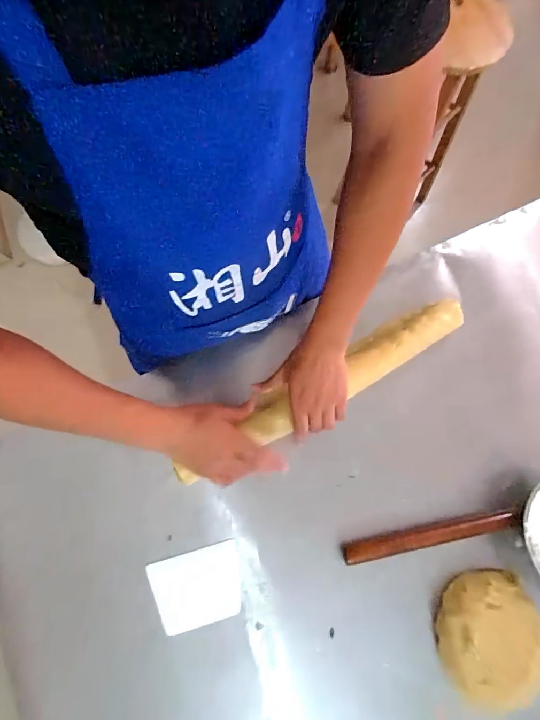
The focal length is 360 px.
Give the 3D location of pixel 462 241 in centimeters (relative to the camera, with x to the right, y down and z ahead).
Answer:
(38.3, -23.8, 72.4)

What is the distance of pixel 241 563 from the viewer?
0.557 m

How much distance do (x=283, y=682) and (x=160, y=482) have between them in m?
0.329

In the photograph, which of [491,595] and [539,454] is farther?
[539,454]

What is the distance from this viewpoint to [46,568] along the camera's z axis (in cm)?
52.2

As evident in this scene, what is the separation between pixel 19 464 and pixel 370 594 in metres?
0.610

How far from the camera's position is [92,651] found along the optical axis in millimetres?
509

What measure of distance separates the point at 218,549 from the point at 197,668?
0.156 m

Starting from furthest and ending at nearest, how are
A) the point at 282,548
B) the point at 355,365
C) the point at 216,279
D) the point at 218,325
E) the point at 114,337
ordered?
the point at 114,337, the point at 355,365, the point at 282,548, the point at 218,325, the point at 216,279

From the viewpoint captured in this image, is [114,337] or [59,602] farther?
[114,337]

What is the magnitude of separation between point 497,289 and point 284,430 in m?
0.514

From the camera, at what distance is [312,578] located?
0.564 meters

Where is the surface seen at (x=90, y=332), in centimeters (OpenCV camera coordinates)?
(-80.2, -12.4, 155.3)

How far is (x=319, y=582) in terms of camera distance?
22.15 inches

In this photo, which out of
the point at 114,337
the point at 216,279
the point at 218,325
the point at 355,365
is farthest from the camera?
the point at 114,337

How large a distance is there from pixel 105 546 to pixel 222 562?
0.591 ft

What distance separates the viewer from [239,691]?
20.64 inches

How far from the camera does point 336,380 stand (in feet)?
1.714

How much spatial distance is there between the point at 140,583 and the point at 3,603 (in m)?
0.195

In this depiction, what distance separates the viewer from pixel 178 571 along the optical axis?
542 millimetres

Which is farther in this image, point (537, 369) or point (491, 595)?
point (537, 369)

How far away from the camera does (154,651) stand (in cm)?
52.1

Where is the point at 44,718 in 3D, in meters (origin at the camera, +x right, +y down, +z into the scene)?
(-0.303, 0.477, 0.485)
